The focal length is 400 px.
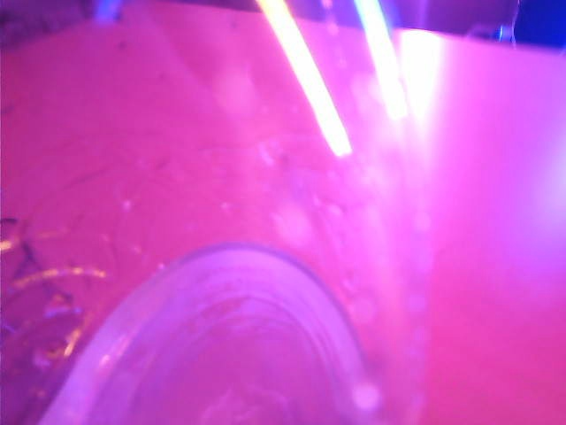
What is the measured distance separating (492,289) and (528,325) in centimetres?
3.1

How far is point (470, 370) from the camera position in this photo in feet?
0.809

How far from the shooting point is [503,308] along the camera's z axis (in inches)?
10.93

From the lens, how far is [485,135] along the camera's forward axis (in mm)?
430

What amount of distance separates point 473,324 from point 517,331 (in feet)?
0.091

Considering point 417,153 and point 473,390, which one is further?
point 417,153

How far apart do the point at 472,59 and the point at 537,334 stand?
43.8 cm

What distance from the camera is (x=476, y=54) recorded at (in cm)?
58.9

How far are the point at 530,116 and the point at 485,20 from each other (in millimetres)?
874

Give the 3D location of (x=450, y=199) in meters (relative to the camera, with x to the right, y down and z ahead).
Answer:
(0.145, -0.010, 0.359)

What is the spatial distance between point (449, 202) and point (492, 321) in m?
0.119

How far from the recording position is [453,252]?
31.5 centimetres

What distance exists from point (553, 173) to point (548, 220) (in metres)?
0.069

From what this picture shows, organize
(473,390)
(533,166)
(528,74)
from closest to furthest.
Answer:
(473,390) < (533,166) < (528,74)

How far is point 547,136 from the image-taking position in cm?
42.5

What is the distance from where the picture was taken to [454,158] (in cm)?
40.3

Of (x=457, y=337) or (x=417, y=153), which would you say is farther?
(x=417, y=153)

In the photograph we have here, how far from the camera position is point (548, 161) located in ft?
1.295

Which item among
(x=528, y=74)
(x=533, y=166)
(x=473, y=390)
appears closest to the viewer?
(x=473, y=390)

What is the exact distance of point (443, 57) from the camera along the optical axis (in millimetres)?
580

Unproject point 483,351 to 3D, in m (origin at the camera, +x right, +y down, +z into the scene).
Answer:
(0.123, 0.089, 0.255)

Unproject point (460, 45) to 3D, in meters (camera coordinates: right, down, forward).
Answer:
(0.261, -0.251, 0.613)
